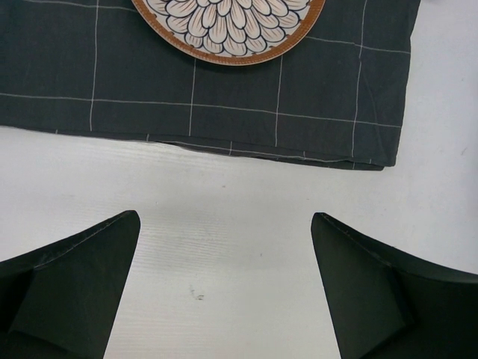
Give the lateral move that would center the gripper on the plate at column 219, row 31. In millimetres, please.
12 left
Report the distance the plate lies ahead of the fingertips along the gripper's heading. In millimetres, please. Digits only.
229
How much farther forward along the gripper's axis is the cloth at column 88, row 70 than the fingertips (millimetres)? Digits only.
181
what sideways move puts the gripper in line with the cloth at column 88, row 70 (millimetres)?
139 left
